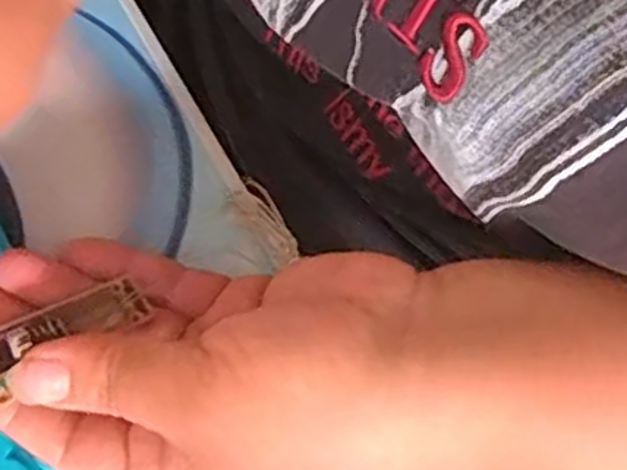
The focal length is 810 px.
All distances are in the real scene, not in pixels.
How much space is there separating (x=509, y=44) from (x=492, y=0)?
0.034ft

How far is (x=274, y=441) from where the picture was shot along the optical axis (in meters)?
0.191

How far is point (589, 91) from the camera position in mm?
166

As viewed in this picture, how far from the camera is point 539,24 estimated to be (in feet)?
0.565

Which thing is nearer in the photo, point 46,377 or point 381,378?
point 381,378

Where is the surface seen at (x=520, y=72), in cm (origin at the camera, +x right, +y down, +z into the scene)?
(4.4, -3.5, 17.5)

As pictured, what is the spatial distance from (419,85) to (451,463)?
0.091 metres

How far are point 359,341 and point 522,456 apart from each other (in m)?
0.046

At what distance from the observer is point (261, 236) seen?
274 mm

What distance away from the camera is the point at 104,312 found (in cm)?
23.7

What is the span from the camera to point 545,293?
21.1 cm

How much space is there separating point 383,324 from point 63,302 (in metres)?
0.096

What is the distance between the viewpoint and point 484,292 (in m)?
0.212

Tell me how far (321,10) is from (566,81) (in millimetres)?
80

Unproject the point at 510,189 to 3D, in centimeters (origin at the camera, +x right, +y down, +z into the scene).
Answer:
(4.7, -1.1, 19.8)

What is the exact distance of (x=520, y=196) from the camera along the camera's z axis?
0.197 metres

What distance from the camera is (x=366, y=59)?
0.215m

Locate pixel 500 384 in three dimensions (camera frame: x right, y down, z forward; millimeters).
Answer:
(43, 35, 190)

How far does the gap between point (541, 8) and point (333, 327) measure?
0.280ft
